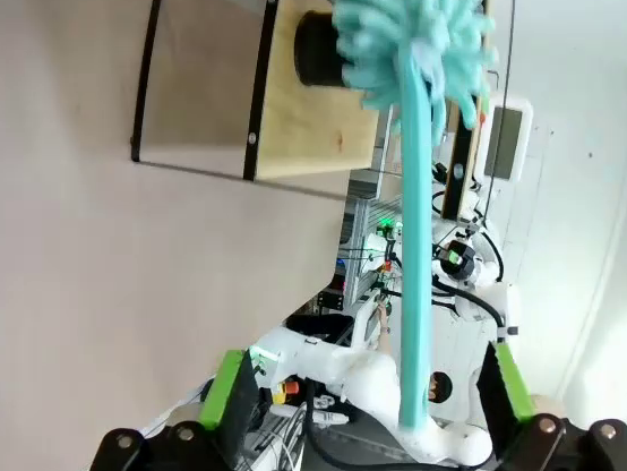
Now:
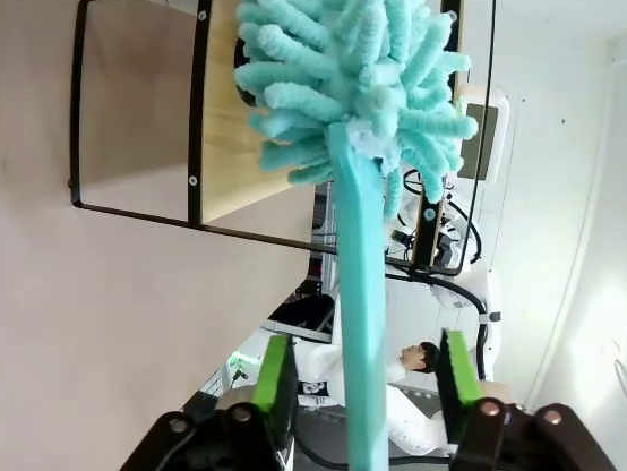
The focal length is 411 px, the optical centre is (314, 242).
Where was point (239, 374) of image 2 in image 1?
[258, 369]
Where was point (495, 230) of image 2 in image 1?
[518, 258]
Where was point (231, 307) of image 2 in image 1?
[260, 294]
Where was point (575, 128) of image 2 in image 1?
[601, 163]
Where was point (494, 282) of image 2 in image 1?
[514, 297]
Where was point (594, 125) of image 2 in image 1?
[620, 160]
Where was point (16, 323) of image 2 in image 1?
[64, 260]
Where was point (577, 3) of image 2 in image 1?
[608, 38]
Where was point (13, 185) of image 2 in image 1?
[82, 130]
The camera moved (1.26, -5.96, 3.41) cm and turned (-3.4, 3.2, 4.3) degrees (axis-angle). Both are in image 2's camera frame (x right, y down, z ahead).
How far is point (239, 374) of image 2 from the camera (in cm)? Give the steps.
Same point in image 1: (258, 369)
Lens distortion: small
Without the rotation = (258, 369) rotated by (3.4, -3.2, -4.3) degrees = (244, 348)
Disparity in y = 348 - 374 = -26 px
Pixels from centre = 348 - 242 = 106 px
Depth = (focal length * move down - pixels from centre * move ahead) / disparity = (411 * (-5.96) - 106 * 3.41) / (-26) = (-2449.56 - 361.46) / (-26) = -2811.02 / (-26) = 108.1 cm
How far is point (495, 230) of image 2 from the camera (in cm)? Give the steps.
Same point in image 1: (518, 258)
Lens distortion: too large to triangulate
Depth ≈ 324.3 cm
